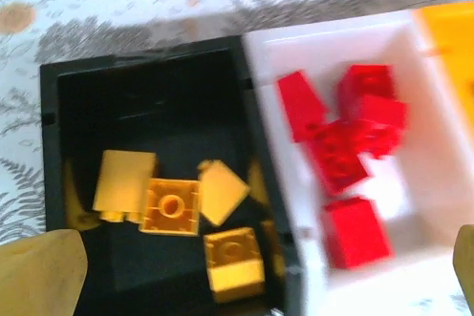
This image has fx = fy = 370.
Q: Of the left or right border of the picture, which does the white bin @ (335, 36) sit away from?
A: Left.
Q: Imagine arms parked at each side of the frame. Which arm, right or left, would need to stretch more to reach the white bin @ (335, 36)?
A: Left.
